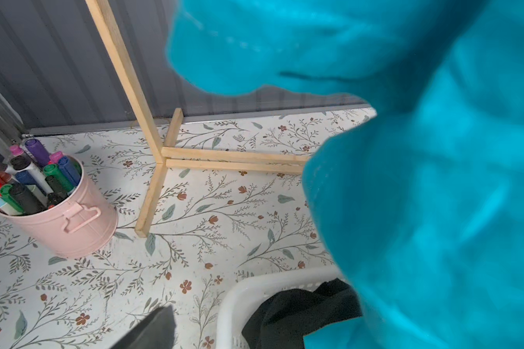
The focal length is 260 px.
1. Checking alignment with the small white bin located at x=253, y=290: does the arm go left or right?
Should be left.
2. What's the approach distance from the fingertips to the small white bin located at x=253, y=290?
Estimated 143 mm.
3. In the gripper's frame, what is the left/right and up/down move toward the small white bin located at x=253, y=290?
You'd move 51 mm left and 157 mm down.
